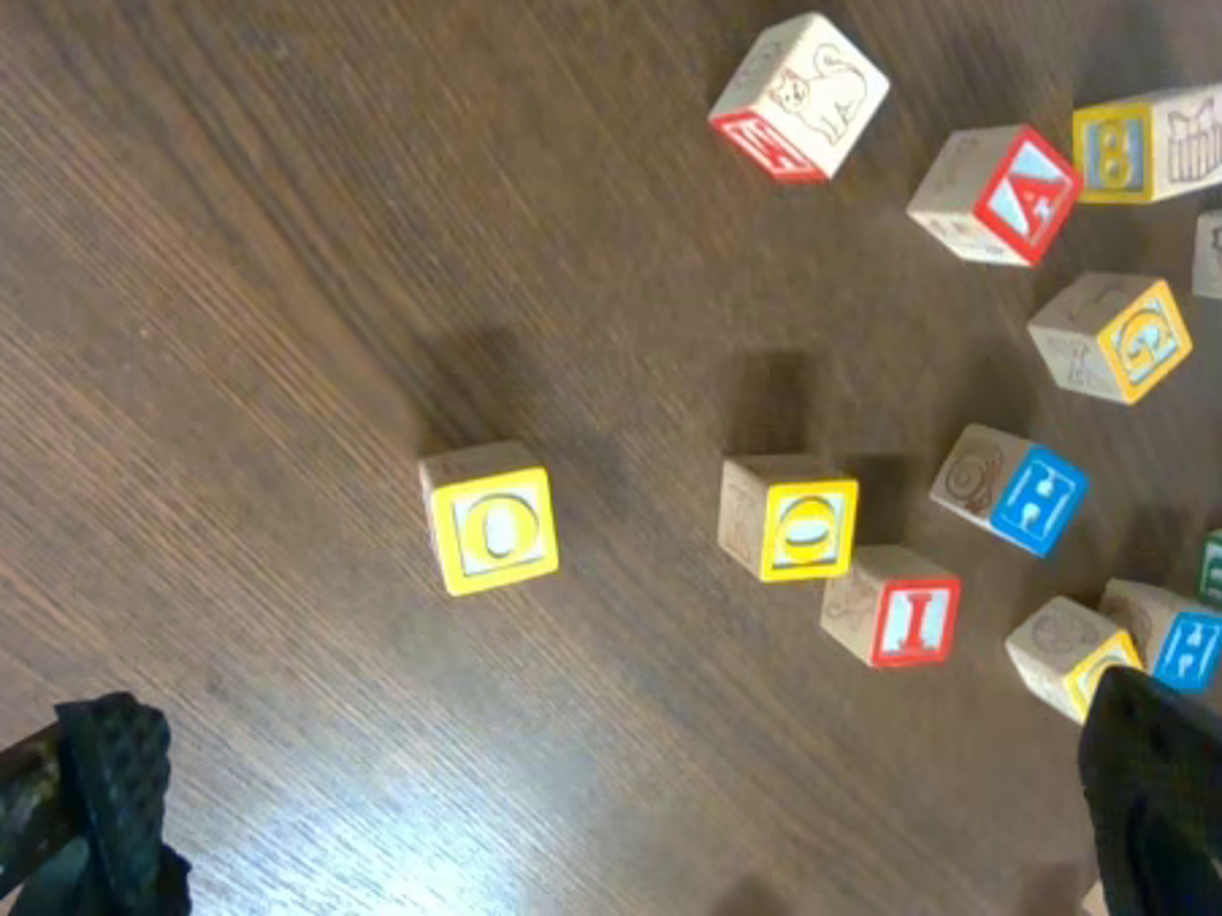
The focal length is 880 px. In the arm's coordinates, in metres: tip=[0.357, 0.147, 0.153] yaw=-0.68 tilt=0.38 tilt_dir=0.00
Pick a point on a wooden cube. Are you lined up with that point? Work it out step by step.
Wooden cube: pixel (803, 93)
Going straight down, the gripper lands at: (420, 426)
Offset right in the image: about 0.098 m
Offset up in the image: about 0.089 m
Image right, in the arm's axes = (cos(yaw), sin(yaw)) = (cos(-0.68), sin(-0.68)) = (0.778, -0.629)
Image up, in the arm's axes = (-sin(yaw), cos(yaw)) = (0.629, 0.778)
Move = offset right * image right + offset up * image up = 0.098 * (0.778, -0.629) + 0.089 * (0.629, 0.778) = (0.132, 0.008) m
Goal = tip + move = (0.357, 0.147) + (0.132, 0.008) = (0.489, 0.155) m
Length of the move = sqrt(0.132^2 + 0.008^2) = 0.132 m
Lined up (within 0.02 m)? 0.132 >= 0.02, so no
